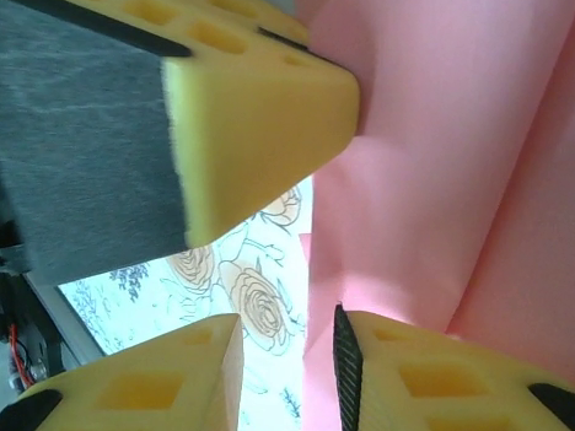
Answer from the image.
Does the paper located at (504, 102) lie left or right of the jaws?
right
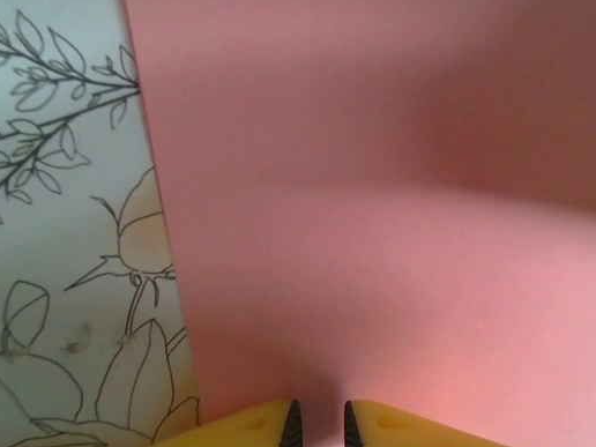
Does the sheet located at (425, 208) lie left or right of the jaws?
right
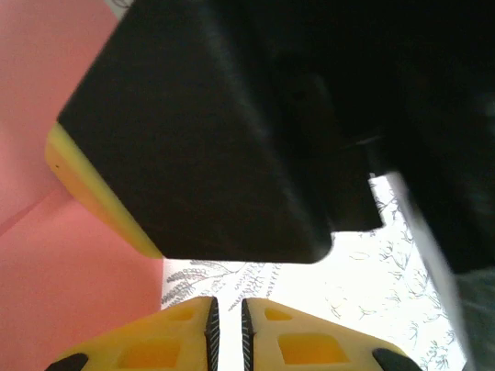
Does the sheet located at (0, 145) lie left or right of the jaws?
left
